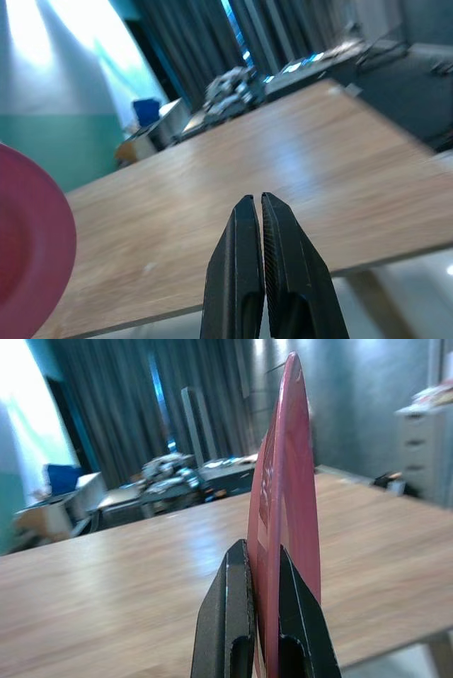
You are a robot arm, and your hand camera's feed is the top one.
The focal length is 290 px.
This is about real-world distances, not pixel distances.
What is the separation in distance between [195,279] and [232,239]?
22.3 cm

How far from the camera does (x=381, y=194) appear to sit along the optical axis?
0.849 ft

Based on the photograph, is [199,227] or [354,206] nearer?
[354,206]

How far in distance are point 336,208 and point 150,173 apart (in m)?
0.56

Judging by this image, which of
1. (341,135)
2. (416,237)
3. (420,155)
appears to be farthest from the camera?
(341,135)

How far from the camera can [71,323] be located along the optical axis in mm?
303

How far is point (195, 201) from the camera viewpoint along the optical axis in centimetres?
44.7

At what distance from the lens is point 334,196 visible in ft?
0.95

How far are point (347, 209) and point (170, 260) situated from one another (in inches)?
7.87

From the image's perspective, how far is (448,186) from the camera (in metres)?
0.23

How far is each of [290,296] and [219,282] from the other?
0.02 meters

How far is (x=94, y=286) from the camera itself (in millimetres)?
352

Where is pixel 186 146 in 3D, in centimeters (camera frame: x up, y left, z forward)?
(6.0, 11.5, 84.1)

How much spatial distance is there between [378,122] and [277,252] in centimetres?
38.0

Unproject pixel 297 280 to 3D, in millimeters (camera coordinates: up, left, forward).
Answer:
(-27, -17, 68)

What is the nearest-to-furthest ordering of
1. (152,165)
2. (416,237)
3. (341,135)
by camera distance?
1. (416,237)
2. (341,135)
3. (152,165)

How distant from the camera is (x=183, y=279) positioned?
0.29 m

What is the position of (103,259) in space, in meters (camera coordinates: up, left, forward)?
(-0.134, 0.178, 0.412)

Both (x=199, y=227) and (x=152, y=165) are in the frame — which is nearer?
(x=199, y=227)

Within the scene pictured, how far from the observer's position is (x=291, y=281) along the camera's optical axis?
0.224 feet

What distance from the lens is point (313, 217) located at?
27.6 cm

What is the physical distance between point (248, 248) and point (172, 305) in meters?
0.22

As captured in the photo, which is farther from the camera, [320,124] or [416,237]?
[320,124]
